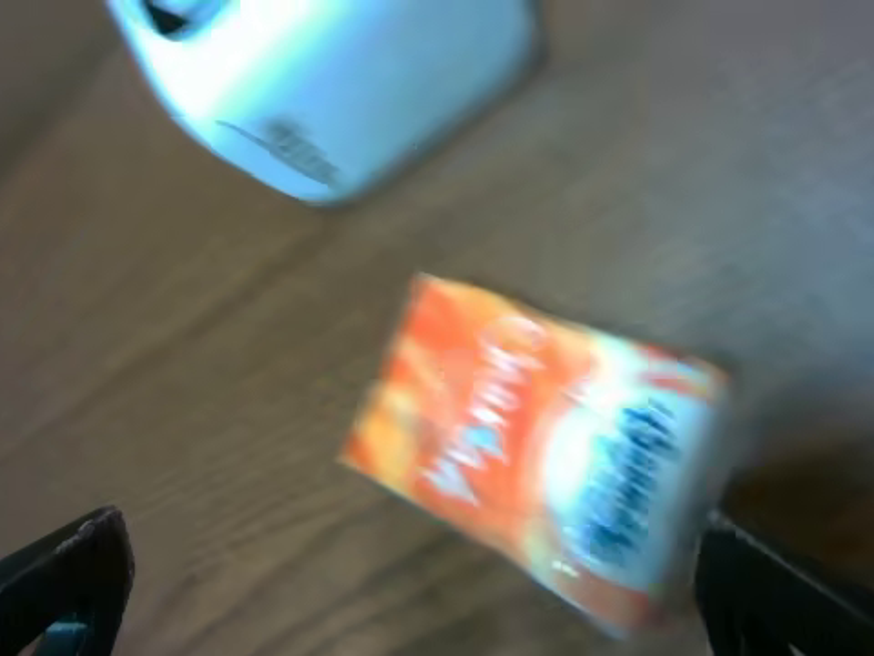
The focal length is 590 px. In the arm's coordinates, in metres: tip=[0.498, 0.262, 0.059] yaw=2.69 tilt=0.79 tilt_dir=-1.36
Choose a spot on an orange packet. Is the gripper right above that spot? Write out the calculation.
Orange packet: at (534, 438)
Going straight down, the gripper lands at: (487, 518)
Offset right in the image ≈ 0.010 m
Offset up in the image ≈ 0.016 m
Image right, in the arm's axes = (cos(yaw), sin(yaw)) = (cos(2.69), sin(2.69)) = (-0.900, 0.436)
Image up, in the arm's axes = (-sin(yaw), cos(yaw)) = (-0.436, -0.900)
Move = offset right × image right + offset up × image up = 0.010 × (-0.900, 0.436) + 0.016 × (-0.436, -0.900) = (-0.016, -0.010) m
New position = tip + move = (0.498, 0.262) + (-0.016, -0.010) = (0.482, 0.252) m
Length of the move = √((-0.016)² + (-0.010)²) = 0.019 m
Lined up (within 0.02 m)? 0.019 < 0.02, so yes
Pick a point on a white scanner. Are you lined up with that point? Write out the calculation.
White scanner: at (325, 73)
Going straight down, the gripper lands at: (487, 518)
Offset right in the image ≈ -0.039 m
Offset up in the image ≈ 0.106 m
Image right, in the arm's axes = (cos(yaw), sin(yaw)) = (cos(2.69), sin(2.69)) = (-0.900, 0.436)
Image up, in the arm's axes = (-sin(yaw), cos(yaw)) = (-0.436, -0.900)
Move = offset right × image right + offset up × image up = -0.039 × (-0.900, 0.436) + 0.106 × (-0.436, -0.900) = (-0.011, -0.112) m
New position = tip + move = (0.498, 0.262) + (-0.011, -0.112) = (0.487, 0.150) m
Length of the move = √((-0.011)² + (-0.112)²) = 0.113 m
Lined up (within 0.02 m)? 0.113 ≥ 0.02, so no
